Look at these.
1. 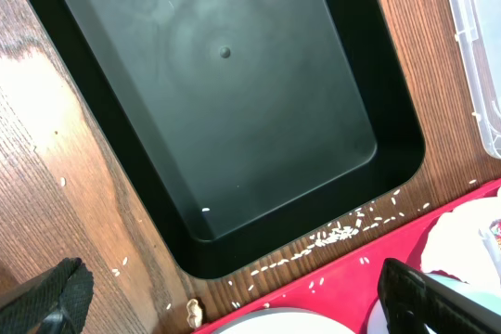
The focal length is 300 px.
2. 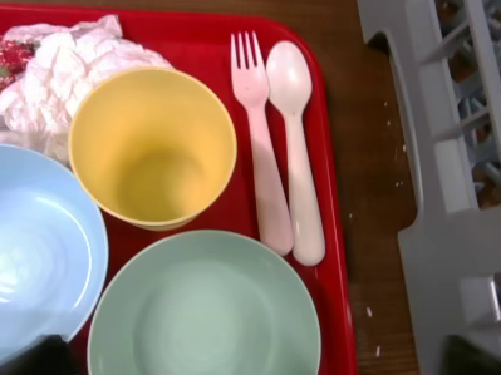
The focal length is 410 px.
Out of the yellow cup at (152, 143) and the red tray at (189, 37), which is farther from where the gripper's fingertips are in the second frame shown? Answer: the red tray
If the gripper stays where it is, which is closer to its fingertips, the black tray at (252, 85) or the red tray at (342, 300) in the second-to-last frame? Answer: the black tray
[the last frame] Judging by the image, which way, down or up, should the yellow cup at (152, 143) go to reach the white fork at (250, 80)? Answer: up
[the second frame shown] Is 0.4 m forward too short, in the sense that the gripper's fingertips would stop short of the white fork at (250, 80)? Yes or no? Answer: no
